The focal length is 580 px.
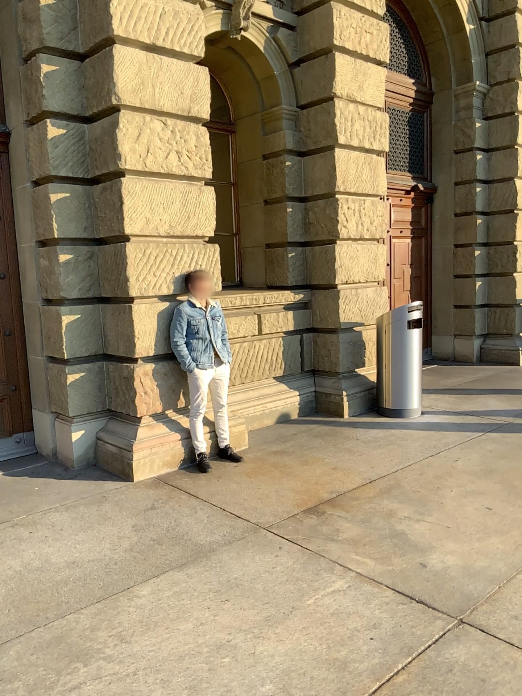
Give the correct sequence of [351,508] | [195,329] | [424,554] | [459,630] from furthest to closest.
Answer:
1. [195,329]
2. [351,508]
3. [424,554]
4. [459,630]

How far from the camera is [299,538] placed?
359cm

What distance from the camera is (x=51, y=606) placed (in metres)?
2.95

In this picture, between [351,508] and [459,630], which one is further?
[351,508]

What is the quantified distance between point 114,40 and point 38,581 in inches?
157

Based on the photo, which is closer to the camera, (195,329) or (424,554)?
(424,554)

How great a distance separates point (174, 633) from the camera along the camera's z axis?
8.84 ft

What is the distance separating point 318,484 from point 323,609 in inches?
67.4

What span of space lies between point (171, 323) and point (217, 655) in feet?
9.50

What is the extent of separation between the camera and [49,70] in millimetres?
4668

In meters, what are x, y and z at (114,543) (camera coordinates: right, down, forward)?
(-0.91, 1.27, 3.59)

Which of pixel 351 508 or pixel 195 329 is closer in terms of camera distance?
pixel 351 508

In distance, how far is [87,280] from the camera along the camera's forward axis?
4.97 meters

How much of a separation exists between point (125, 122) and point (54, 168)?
71cm

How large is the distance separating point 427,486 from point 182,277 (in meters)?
2.59

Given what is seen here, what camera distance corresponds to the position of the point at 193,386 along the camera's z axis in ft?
16.2

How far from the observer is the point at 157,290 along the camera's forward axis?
16.1ft

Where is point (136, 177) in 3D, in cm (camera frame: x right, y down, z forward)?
(-102, -135, 475)

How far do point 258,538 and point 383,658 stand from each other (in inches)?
49.5

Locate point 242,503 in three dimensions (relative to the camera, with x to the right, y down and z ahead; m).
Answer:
(-0.13, 1.18, 4.20)

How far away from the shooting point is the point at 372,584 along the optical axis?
3.03m

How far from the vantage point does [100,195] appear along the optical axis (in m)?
4.86

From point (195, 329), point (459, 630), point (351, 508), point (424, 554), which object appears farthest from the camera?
point (195, 329)
